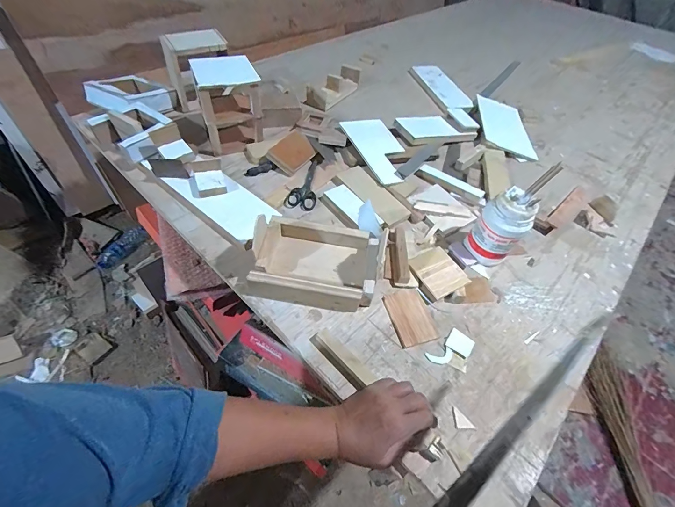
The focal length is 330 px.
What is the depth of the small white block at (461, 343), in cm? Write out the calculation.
Edges: (448, 336), (472, 350)
Actual size ≈ 4.3 cm
Size in the image = sqrt((472 - 448)^2 + (350 - 336)^2) = 28 px
Depth = focal length * actual size / size in the image = 330 * 4.3 / 28 = 50.7 cm
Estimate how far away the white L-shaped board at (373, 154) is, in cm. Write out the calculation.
Edges: (358, 120), (402, 182)
Actual size ≈ 17.1 cm
Size in the image = sqrt((402 - 358)^2 + (182 - 120)^2) = 76 px
Depth = focal length * actual size / size in the image = 330 * 17.1 / 76 = 74.3 cm
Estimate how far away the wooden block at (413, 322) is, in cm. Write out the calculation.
Edges: (399, 289), (421, 344)
Actual size ≈ 9.5 cm
Size in the image = sqrt((421 - 399)^2 + (344 - 289)^2) = 59 px
Depth = focal length * actual size / size in the image = 330 * 9.5 / 59 = 53.1 cm
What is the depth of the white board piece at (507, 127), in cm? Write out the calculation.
Edges: (477, 95), (537, 160)
Actual size ≈ 23.9 cm
Size in the image = sqrt((537 - 477)^2 + (160 - 95)^2) = 88 px
Depth = focal length * actual size / size in the image = 330 * 23.9 / 88 = 89.6 cm
